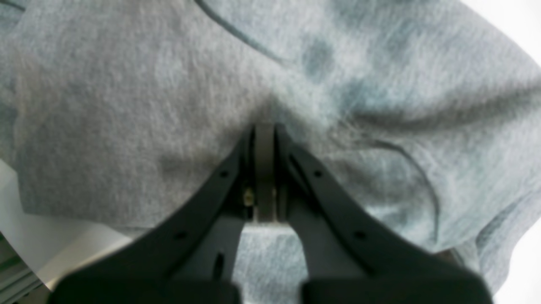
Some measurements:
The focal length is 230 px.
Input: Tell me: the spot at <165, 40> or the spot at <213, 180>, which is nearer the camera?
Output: The spot at <213, 180>.
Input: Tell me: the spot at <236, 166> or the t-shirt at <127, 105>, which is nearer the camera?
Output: The spot at <236, 166>.
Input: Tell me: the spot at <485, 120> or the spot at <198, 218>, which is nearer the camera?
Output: The spot at <198, 218>.
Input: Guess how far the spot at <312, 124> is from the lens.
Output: 12.0 cm.
